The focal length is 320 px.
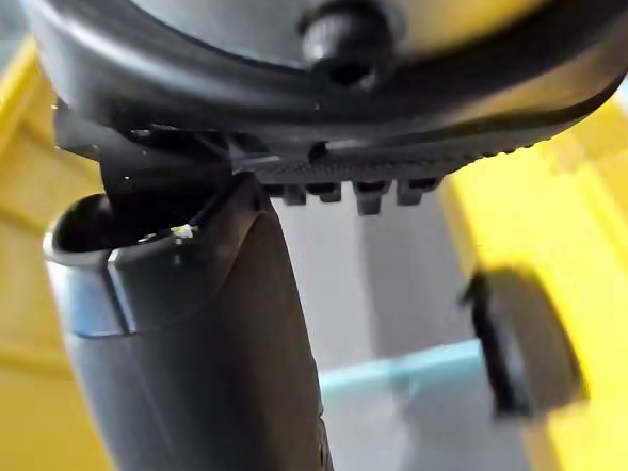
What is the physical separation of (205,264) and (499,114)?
0.062 meters

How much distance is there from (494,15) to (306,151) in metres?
0.040

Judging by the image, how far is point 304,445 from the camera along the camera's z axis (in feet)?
0.276

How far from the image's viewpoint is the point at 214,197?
0.066 m

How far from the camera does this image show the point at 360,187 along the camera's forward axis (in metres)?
0.100

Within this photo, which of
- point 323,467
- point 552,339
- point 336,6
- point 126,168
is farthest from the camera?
point 552,339

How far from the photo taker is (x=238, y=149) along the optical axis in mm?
74

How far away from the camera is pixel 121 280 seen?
0.051 meters

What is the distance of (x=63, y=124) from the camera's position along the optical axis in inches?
2.86

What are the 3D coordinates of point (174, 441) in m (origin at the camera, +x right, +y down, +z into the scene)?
(-0.027, 0.040, 0.062)

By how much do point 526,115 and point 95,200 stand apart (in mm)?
94

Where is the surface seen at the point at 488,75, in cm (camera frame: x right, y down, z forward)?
(3.1, -2.8, 5.6)

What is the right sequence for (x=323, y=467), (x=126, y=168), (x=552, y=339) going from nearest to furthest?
(x=126, y=168)
(x=323, y=467)
(x=552, y=339)

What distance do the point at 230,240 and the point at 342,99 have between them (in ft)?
0.109

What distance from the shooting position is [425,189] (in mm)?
99

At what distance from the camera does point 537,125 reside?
0.224ft

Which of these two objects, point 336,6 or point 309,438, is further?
point 309,438

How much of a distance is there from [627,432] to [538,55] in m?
0.159

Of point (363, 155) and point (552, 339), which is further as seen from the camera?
point (552, 339)

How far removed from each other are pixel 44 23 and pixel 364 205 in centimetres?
9.0

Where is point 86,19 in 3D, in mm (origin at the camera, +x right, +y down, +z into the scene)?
(-36, -34, 50)

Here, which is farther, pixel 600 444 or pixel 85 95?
pixel 600 444

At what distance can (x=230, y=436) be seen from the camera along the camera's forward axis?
0.210 feet
